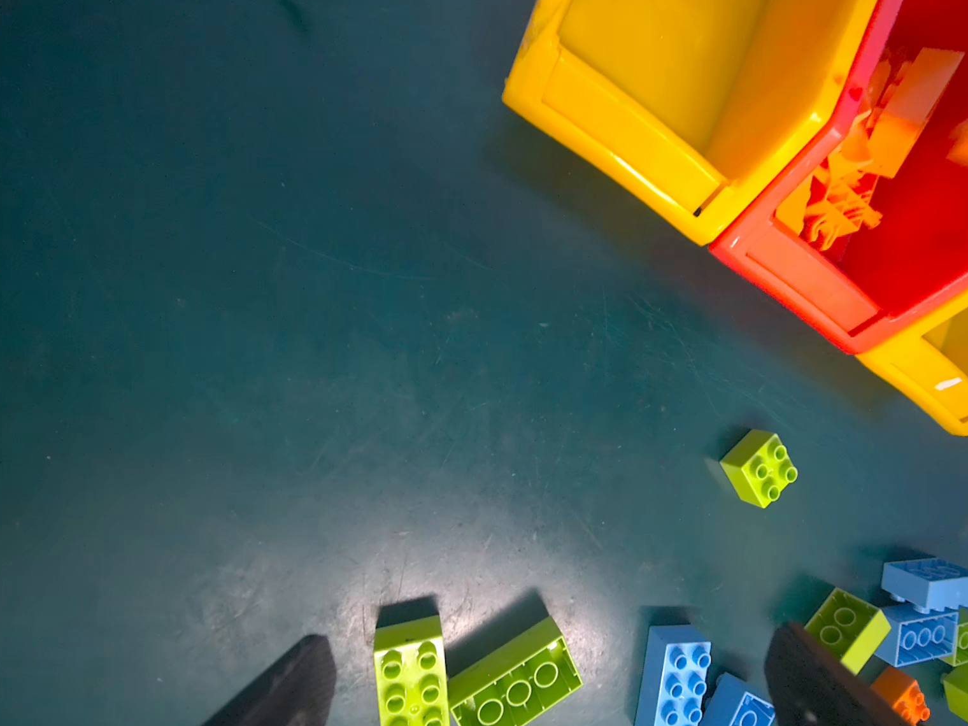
[request] After rotating this photo by 360 degrees, is the small green lego at x=758, y=466 to the left or right of the lime green lego at x=409, y=651?
[a] right
[b] left
[reply] [a]
[request] If the image is read out row by row starting from the top, is the small green lego at x=758, y=466 reached before the small green brick at x=847, y=625?
[a] no
[b] yes
[reply] [b]
[request] Would cropping away the left half of the photo leave the part of the red container at x=902, y=267 in it?
[a] yes
[b] no
[reply] [a]
[request] If objects are stored in an array ordered by image column, with index 0 at the left, which gets the last index: the lime green lego at x=409, y=651 or the small green brick at x=847, y=625?
[a] the small green brick
[b] the lime green lego
[reply] [a]
[request] If a horizontal line swept down the image from its top edge, which would it touch first, the small green brick at x=847, y=625 or the small green lego at x=758, y=466?
[a] the small green lego
[b] the small green brick
[reply] [a]
[request] Should a stitched panorama frame go on the right or left edge to reveal more space on the side of the gripper opposite the small green lego at x=758, y=466?
[a] right
[b] left
[reply] [b]
